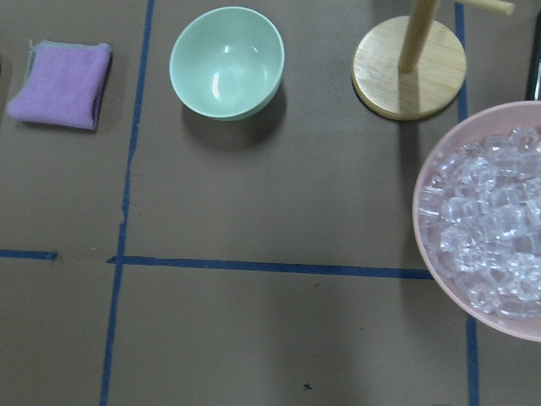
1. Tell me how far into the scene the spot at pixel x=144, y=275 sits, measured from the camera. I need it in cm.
48 cm
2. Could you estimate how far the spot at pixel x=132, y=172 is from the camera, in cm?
50 cm
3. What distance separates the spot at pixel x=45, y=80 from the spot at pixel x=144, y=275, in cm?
31 cm
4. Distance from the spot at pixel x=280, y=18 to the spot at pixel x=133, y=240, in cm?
34 cm
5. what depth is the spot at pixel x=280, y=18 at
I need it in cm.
51 cm
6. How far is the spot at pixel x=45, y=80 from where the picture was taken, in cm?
54 cm
